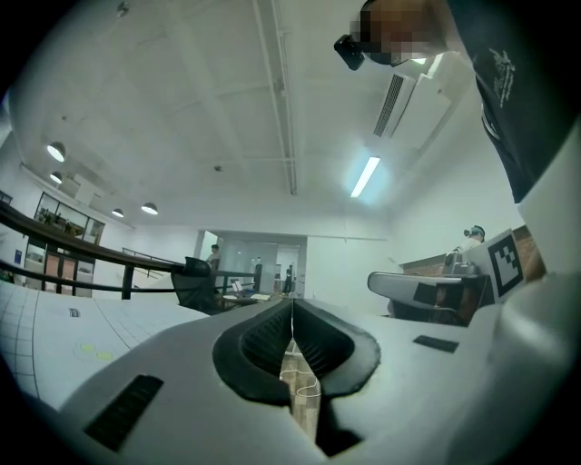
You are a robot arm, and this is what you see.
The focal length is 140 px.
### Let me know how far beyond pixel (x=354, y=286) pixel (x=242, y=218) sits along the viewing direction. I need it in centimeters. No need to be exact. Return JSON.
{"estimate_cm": 55}

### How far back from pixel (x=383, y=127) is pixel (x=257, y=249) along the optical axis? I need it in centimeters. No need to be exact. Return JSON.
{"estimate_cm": 365}

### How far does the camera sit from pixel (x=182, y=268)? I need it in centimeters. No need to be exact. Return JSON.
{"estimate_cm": 96}

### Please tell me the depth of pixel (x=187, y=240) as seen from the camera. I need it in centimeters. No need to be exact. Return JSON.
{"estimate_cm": 354}

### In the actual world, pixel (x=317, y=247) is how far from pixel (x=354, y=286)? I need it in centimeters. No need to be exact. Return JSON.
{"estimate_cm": 133}

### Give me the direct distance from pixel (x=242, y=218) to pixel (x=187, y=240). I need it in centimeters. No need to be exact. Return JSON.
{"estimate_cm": 189}

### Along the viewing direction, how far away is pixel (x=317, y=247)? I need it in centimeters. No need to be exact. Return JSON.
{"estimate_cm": 331}

